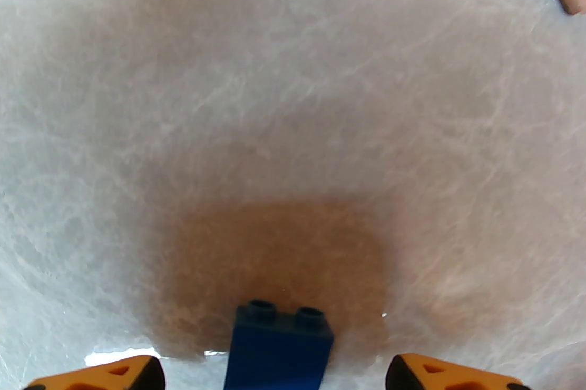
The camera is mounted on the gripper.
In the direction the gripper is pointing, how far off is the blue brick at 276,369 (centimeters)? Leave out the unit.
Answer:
0.5
